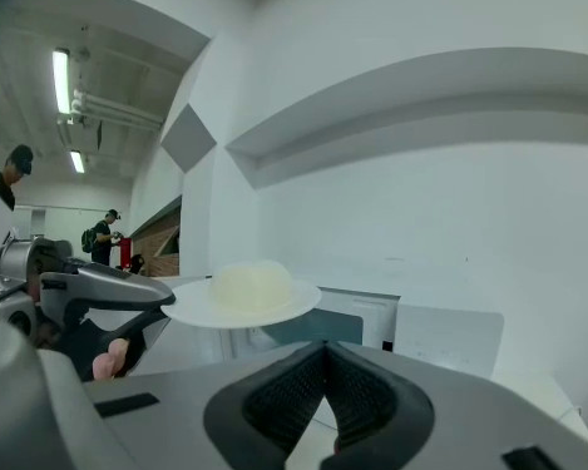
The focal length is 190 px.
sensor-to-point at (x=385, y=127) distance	463 millimetres.
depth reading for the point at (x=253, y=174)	846 millimetres.
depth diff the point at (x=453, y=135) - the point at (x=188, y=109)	-320 millimetres.
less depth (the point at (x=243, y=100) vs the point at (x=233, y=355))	The point at (x=233, y=355).
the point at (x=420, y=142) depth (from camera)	398 millimetres.
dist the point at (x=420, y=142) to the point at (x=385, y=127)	115 millimetres.
